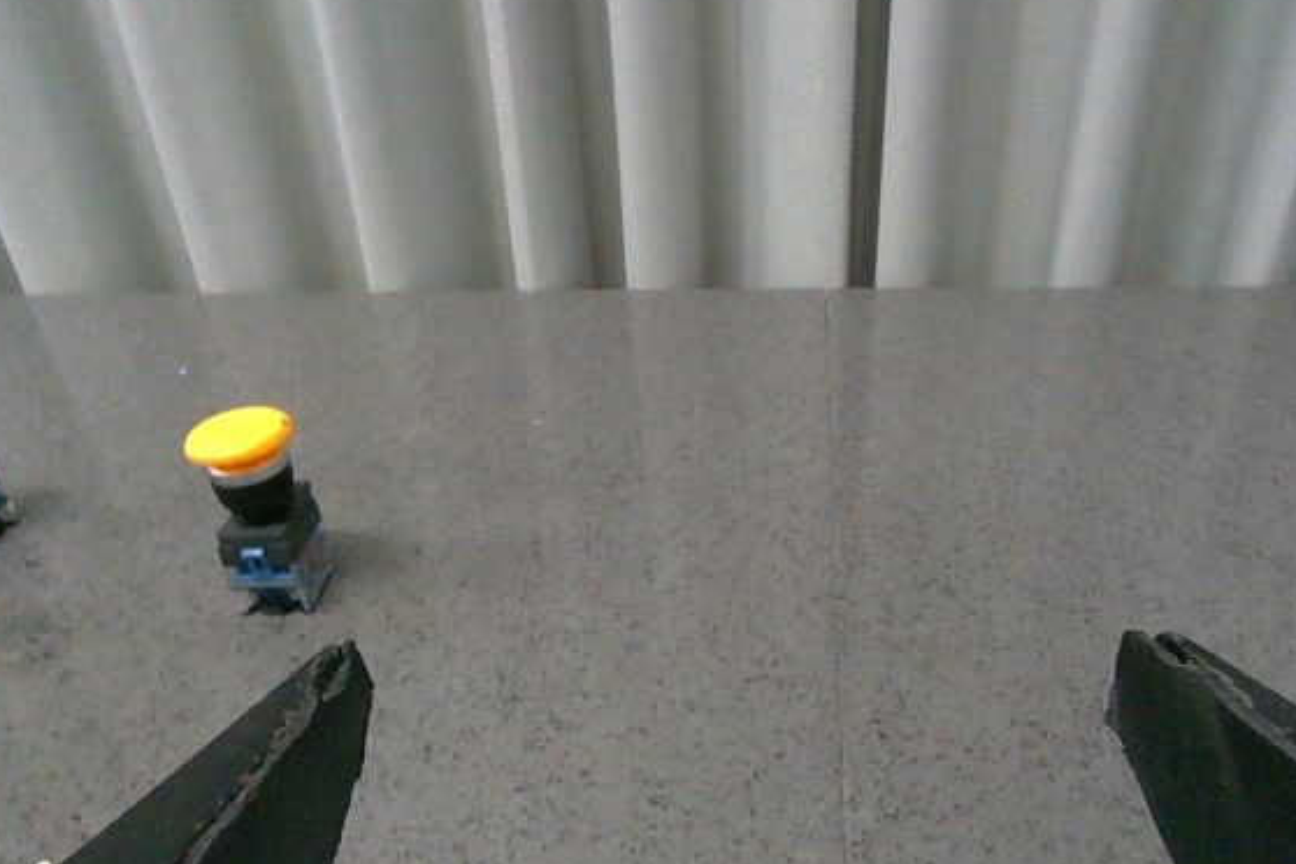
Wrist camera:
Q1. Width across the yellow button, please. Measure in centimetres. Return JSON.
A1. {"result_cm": 3.8}

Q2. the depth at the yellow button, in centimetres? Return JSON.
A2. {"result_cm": 33.5}

